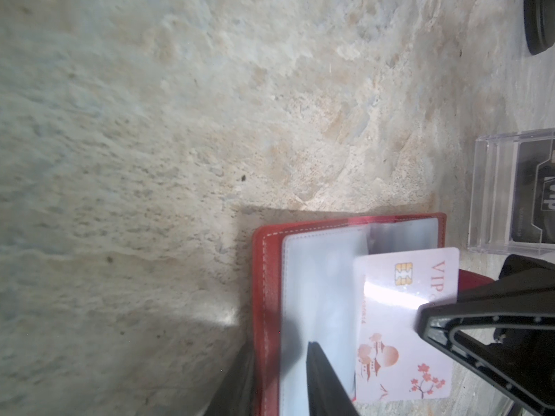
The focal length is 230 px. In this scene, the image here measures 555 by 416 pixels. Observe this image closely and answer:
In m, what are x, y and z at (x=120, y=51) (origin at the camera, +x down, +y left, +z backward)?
(-0.040, 0.043, -0.066)

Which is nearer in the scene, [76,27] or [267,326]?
[76,27]

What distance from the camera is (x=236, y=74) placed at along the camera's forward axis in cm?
8.5

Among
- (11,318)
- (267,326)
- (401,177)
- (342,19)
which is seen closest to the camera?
(11,318)

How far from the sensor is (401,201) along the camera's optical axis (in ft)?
0.495

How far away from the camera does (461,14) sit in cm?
18.5

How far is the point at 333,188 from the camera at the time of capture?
0.115 meters

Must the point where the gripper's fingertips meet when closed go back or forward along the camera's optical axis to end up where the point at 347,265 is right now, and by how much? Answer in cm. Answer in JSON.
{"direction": "forward", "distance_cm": 2.4}

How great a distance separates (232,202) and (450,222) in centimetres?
20.0

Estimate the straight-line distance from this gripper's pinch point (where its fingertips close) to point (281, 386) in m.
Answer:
0.015

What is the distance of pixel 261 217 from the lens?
0.093 meters

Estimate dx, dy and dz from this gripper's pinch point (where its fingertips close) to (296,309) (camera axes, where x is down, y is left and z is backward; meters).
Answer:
(-0.014, -0.007, -0.007)

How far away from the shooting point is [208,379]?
83mm

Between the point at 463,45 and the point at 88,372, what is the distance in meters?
0.290

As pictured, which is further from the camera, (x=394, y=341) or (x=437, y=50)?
(x=437, y=50)

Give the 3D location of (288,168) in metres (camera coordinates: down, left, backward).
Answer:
(-0.015, -0.005, -0.099)

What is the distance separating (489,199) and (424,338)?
0.617 ft

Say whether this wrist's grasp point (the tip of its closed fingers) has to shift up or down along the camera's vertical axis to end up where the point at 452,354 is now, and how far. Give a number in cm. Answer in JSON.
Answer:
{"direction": "down", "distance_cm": 2.3}

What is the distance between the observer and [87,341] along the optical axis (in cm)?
6.4

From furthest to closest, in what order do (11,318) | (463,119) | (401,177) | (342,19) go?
(463,119)
(401,177)
(342,19)
(11,318)

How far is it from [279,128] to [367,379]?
13.3cm

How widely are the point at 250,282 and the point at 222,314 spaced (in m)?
0.015

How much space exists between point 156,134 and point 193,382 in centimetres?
7.9

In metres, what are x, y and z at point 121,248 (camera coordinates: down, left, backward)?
(0.011, 0.045, -0.068)

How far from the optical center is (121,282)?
6.8cm

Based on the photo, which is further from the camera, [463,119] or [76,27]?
[463,119]

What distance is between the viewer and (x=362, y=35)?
0.122 meters
